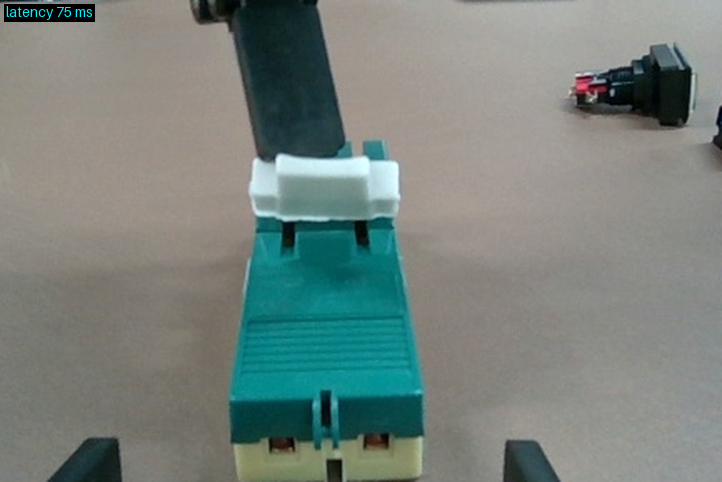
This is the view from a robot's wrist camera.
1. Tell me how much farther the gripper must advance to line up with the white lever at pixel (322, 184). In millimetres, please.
~27 mm
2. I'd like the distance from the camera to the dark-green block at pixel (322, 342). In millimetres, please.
~156 mm
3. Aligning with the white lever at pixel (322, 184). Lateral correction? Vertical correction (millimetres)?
right 1 mm, up 74 mm
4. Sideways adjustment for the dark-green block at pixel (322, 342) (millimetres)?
right 3 mm
